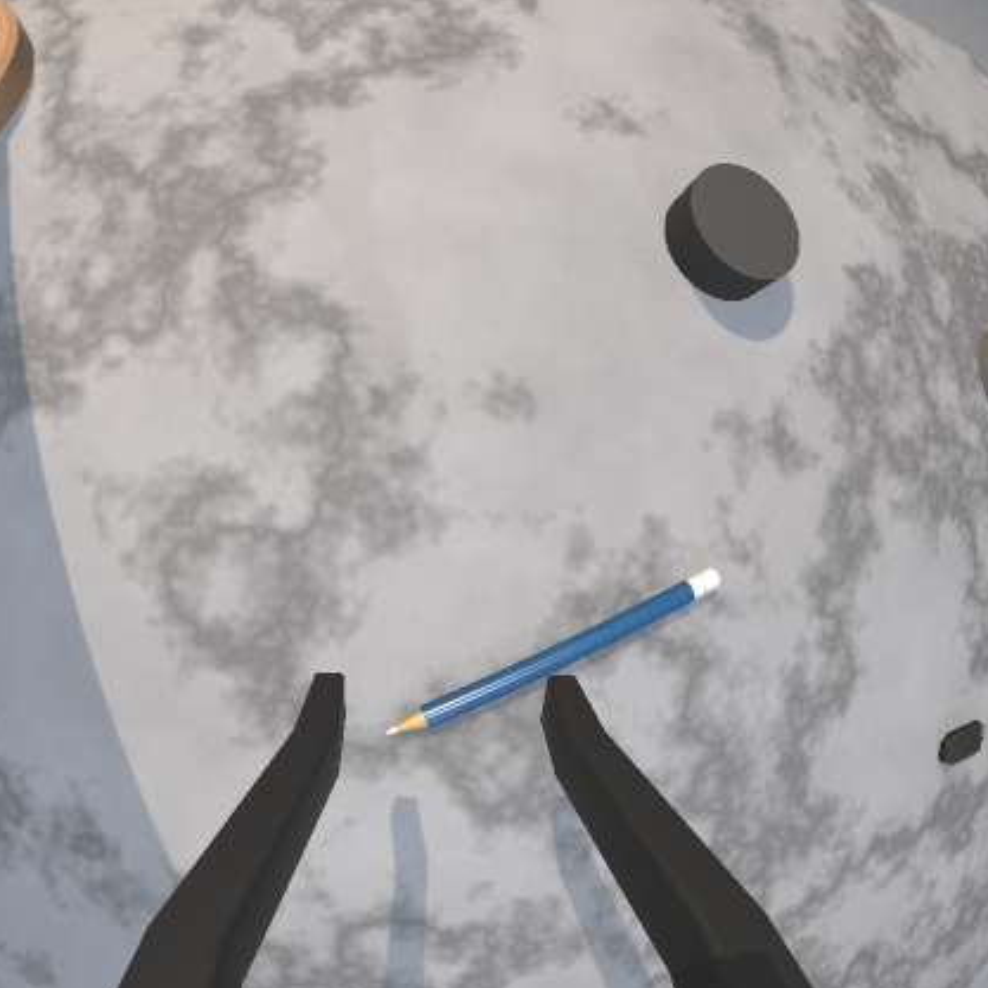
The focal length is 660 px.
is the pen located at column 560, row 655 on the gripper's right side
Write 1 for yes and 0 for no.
1
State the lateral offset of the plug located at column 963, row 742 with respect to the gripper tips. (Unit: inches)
right: 8.6 in
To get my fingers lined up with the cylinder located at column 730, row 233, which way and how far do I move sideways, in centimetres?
right: 9.4 cm
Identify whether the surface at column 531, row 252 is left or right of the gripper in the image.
right
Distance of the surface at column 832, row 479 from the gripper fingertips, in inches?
6.5 in
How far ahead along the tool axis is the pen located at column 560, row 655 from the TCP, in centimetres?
5.0 cm
